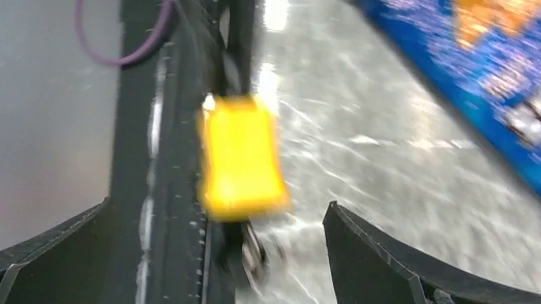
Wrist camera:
The left/right displacement of the yellow padlock at [242, 187] relative to the tool tip is 0.8 centimetres to the right.
